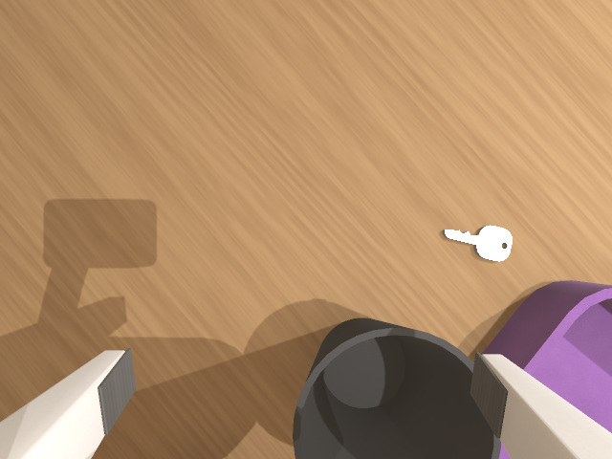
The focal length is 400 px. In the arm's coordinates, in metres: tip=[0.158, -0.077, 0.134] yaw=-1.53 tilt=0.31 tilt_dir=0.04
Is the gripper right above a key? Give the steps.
Key: pixel (486, 241)
Where the gripper would land: (304, 305)
Gap right in the picture ≈ 0.119 m
Gap up in the picture ≈ 0.043 m
Picture right, in the arm's axes = (cos(yaw), sin(yaw)) = (cos(-1.53), sin(-1.53)) = (0.041, -0.999)
Picture up, in the arm's axes = (-sin(yaw), cos(yaw)) = (0.999, 0.041)
Move = gap right · picture right + gap up · picture up = 0.119 · (0.041, -0.999) + 0.043 · (0.999, 0.041) = (0.048, -0.117) m
Target = tip + move = (0.158, -0.077) + (0.048, -0.117) = (0.206, -0.194) m
Distance to move = √(0.048² + (-0.117)²) = 0.126 m
Lined up (within 0.02 m)? 0.126 ≥ 0.02, so no
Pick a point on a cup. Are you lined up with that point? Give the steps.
Cup: pixel (389, 398)
Where the gripper would land: (304, 305)
Gap right in the picture ≈ 0.056 m
Gap up in the picture ≈ -0.058 m
Picture right, in the arm's axes = (cos(yaw), sin(yaw)) = (cos(-1.53), sin(-1.53)) = (0.041, -0.999)
Picture up, in the arm's axes = (-sin(yaw), cos(yaw)) = (0.999, 0.041)
Move = gap right · picture right + gap up · picture up = 0.056 · (0.041, -0.999) + (-0.058) · (0.999, 0.041) = (-0.056, -0.058) m
Target = tip + move = (0.158, -0.077) + (-0.056, -0.058) = (0.102, -0.135) m
Distance to move = √((-0.056)² + (-0.058)²) = 0.081 m
Lined up (within 0.02 m)? 0.081 ≥ 0.02, so no
